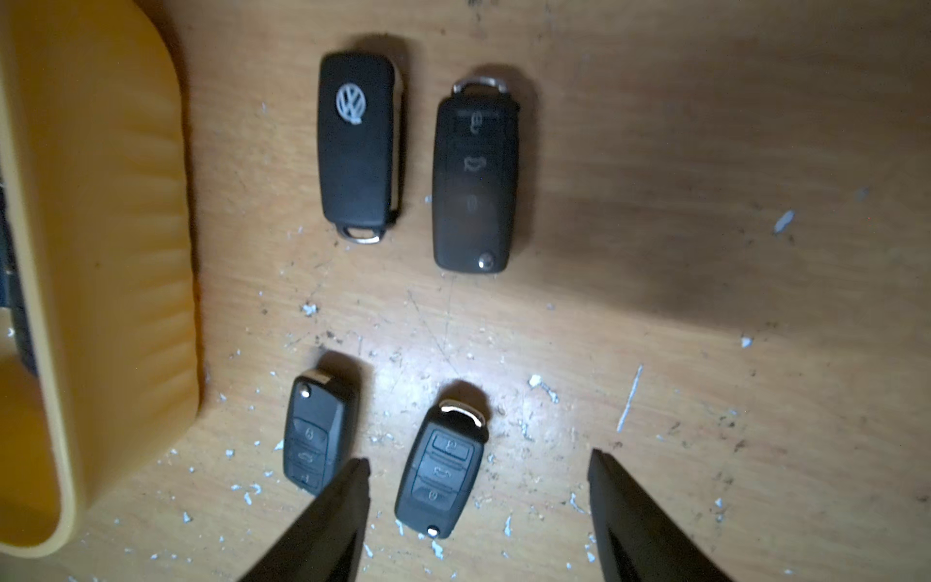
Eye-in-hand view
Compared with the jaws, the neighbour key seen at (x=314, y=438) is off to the left.
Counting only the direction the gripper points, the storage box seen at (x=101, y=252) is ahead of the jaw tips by 6 cm.
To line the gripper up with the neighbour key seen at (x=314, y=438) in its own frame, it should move 8 cm left and 5 cm down.
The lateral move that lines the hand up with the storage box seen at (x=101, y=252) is 15 cm left.
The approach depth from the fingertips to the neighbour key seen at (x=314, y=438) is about 5 cm.
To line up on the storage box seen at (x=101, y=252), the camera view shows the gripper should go up.
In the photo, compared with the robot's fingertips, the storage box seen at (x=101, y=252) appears higher.
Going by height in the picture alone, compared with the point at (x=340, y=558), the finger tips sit higher.
